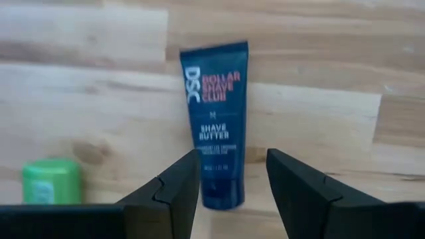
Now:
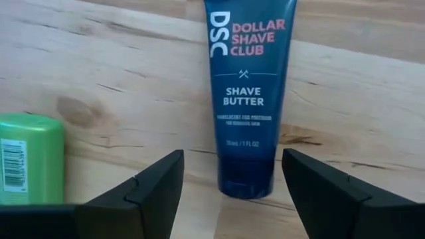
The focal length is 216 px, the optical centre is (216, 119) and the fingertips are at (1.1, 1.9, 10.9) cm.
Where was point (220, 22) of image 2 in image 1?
[193, 76]
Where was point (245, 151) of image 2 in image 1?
[219, 173]
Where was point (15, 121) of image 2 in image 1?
[42, 166]
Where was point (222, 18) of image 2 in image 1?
[194, 73]
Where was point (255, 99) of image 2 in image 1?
[223, 133]
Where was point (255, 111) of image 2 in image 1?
[224, 142]
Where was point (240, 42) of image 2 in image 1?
[208, 91]
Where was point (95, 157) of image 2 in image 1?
[107, 189]
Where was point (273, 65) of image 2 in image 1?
[234, 107]
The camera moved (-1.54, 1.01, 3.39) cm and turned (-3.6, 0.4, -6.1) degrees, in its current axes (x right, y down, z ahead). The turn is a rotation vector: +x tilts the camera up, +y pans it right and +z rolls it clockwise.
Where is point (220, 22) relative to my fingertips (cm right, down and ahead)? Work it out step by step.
In image 1: (193, 76)
Lens distortion: small
Corrected for the turn = (193, 76) rotated by (3.6, -0.4, 6.1) degrees = (197, 59)
Disparity in y = 59 - 22 = 37 px
Pixels from centre = 59 - 119 = -60 px
Depth = (focal length × move down - pixels from centre × move ahead) / disparity = (216 × 1.01 - (-60) × 3.39) / 37 = (218.16 - (-203.4)) / 37 = 421.56 / 37 = 11.4 cm
Right of the camera = (x - centre x) × depth / focal length = (220 - 216) × 11.4 / 216 = 0.2 cm
Down from the camera = (y - centre y) × depth / focal length = (22 - 119) × 11.4 / 216 = -5.1 cm
Offset = (right, down, depth) - fingertips = (0.2, -5.1, 11.4) - (1.1, 1.9, 10.9) = (-0.9, -7.0, 0.5) cm
Would closing now pinch that exact spot? no
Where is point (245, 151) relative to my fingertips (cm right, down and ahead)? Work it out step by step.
In image 1: (219, 173)
Lens distortion: small
Corrected for the turn = (219, 173) rotated by (3.6, -0.4, 6.1) degrees = (213, 159)
Disparity in x = 213 - 245 = -32 px
Pixels from centre = 213 - 216 = -3 px
Depth = (focal length × move right - pixels from centre × move ahead) / disparity = (216 × (-1.54) - (-3) × 3.39) / (-32) = (-332.64 - (-10.17)) / (-32) = -322.47 / (-32) = 10.1 cm
Right of the camera = (x - centre x) × depth / focal length = (245 - 216) × 10.1 / 216 = 1.4 cm
Down from the camera = (y - centre y) × depth / focal length = (151 - 119) × 10.1 / 216 = 1.5 cm
Offset = (right, down, depth) - fingertips = (1.4, 1.5, 10.1) - (1.1, 1.9, 10.9) = (0.3, -0.4, -0.8) cm
Would closing now pinch that exact spot? yes
